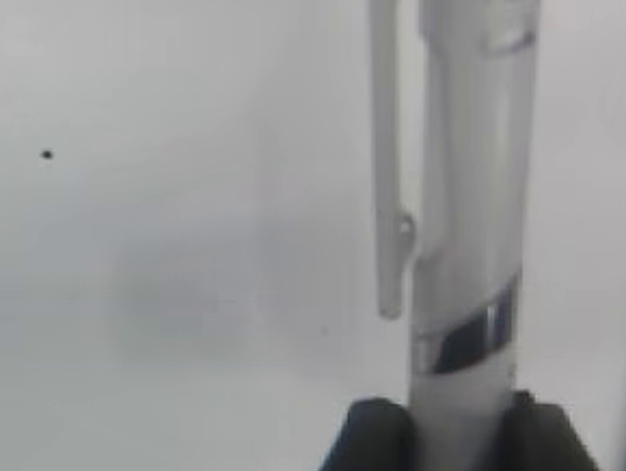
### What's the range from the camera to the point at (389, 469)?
10.1 cm.

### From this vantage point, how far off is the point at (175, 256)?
16.7 cm.

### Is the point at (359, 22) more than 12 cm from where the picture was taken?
Yep.

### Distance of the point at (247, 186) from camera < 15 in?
Yep.

